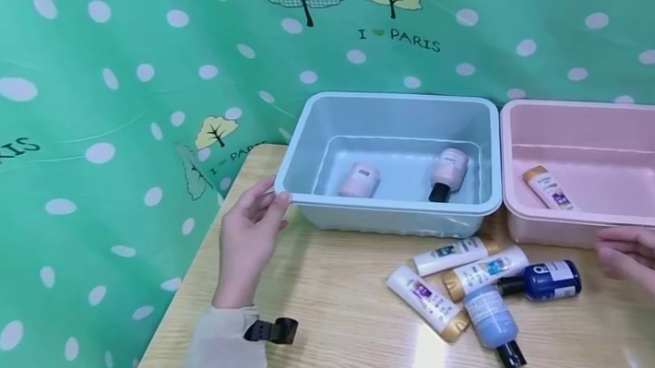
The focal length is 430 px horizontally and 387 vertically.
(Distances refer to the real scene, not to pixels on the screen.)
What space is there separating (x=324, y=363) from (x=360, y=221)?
0.198 meters

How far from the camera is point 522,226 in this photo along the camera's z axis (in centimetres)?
56.8

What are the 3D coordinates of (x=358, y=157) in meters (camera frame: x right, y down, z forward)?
(0.055, -0.052, 0.765)

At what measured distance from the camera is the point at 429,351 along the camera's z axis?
1.835 feet

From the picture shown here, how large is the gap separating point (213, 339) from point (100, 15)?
39.7 cm

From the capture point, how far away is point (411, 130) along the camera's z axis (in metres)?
0.710

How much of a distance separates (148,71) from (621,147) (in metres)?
0.711

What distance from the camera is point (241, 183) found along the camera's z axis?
804mm

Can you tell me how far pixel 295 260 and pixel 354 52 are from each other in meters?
0.350

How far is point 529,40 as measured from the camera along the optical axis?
485 millimetres

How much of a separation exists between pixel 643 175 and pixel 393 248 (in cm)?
42.6

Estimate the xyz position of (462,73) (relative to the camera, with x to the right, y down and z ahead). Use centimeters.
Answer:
(18.5, -16.8, 55.8)

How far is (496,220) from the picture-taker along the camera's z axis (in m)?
0.650

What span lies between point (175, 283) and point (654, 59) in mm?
723

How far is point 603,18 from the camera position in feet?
1.415

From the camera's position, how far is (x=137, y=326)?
0.747m

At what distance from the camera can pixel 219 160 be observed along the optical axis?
31.96 inches

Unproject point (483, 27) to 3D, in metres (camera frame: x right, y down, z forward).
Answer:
(0.188, -0.210, 0.479)
